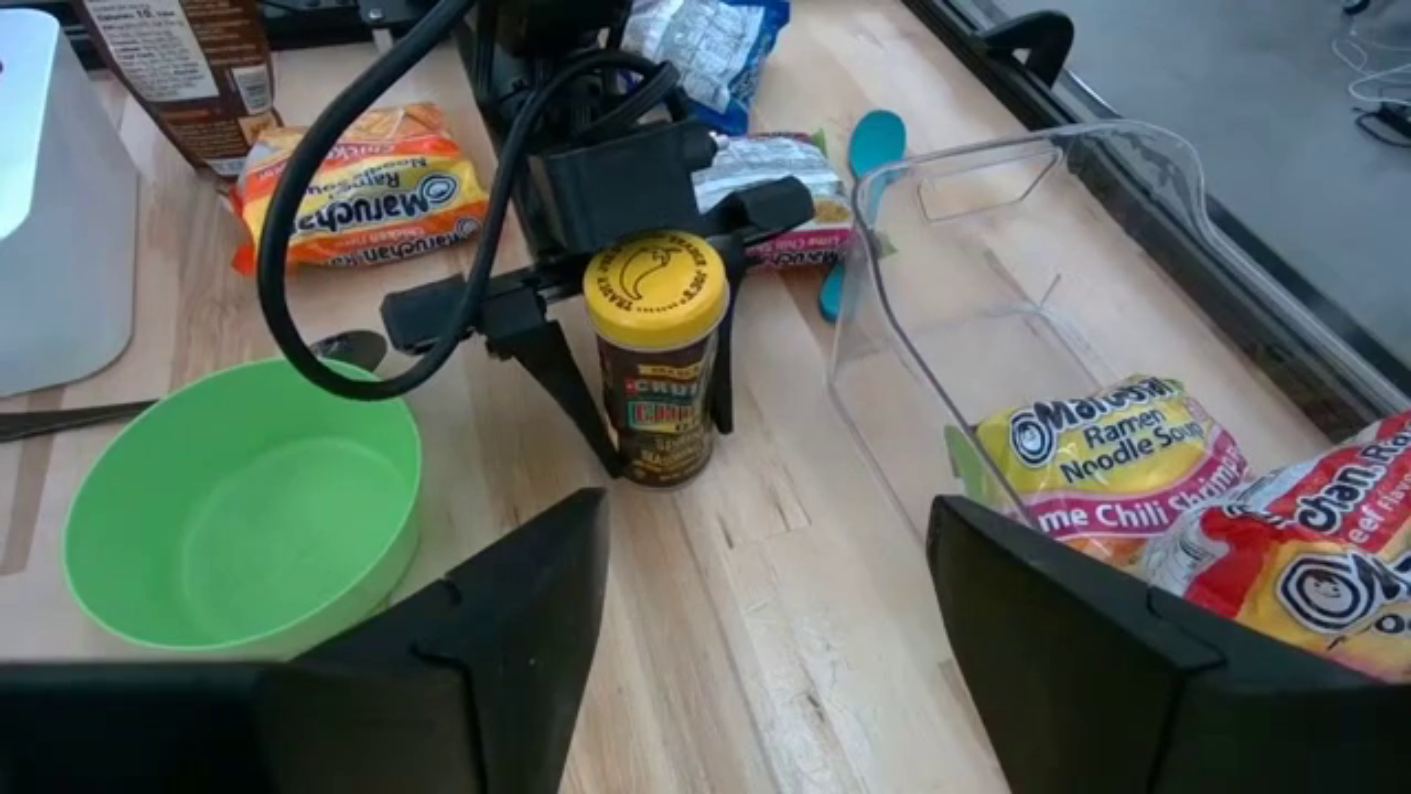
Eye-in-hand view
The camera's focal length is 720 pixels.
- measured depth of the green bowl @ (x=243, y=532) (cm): 29.5
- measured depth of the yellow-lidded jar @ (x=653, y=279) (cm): 24.3
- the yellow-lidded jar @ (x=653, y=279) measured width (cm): 4.1
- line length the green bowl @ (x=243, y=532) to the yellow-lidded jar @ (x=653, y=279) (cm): 20.5
